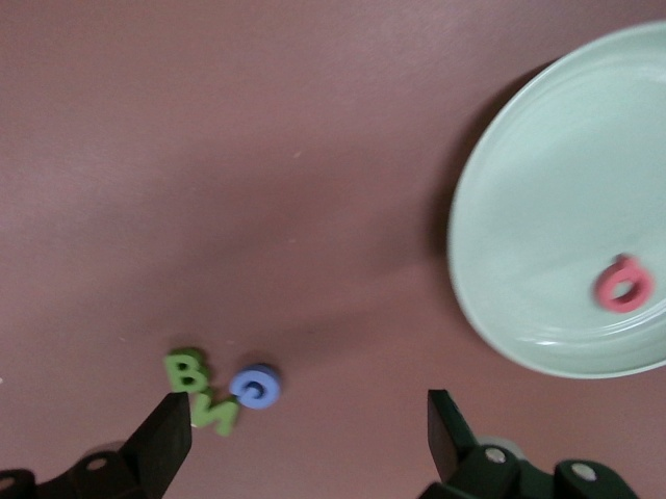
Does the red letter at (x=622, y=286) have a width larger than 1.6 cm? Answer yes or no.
Yes.

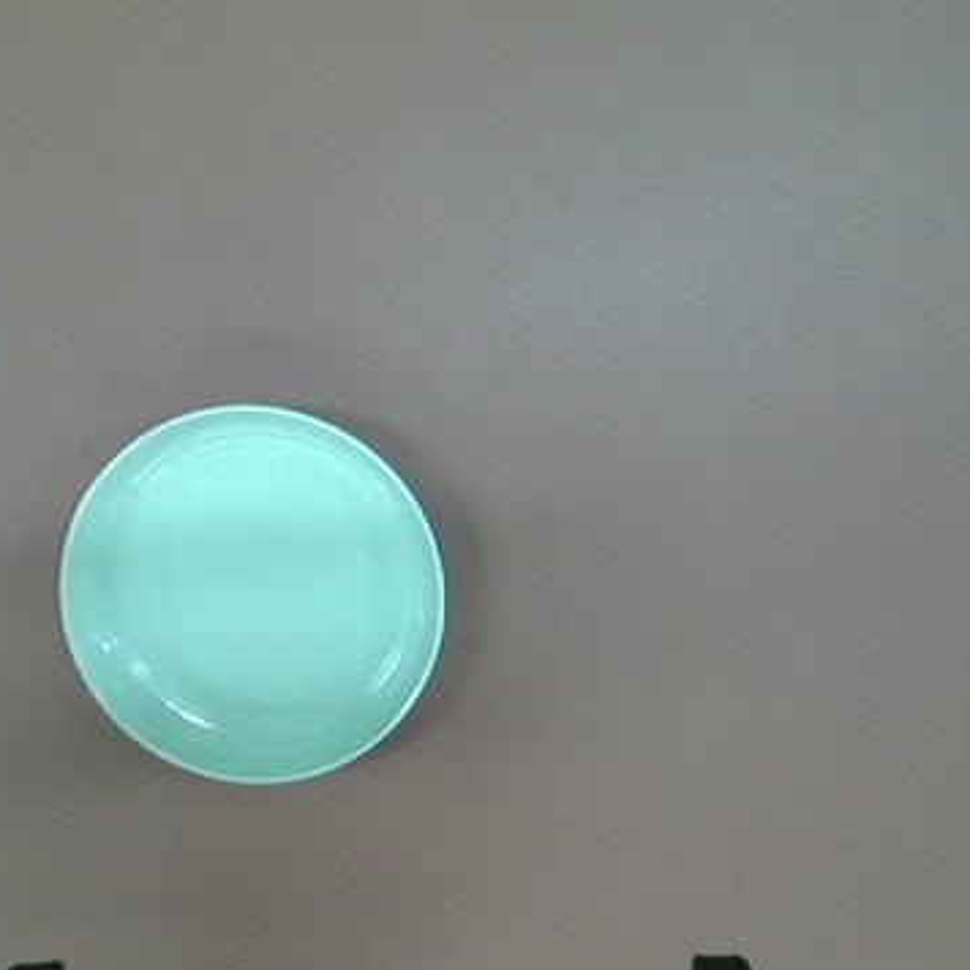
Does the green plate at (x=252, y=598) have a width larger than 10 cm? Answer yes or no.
Yes.

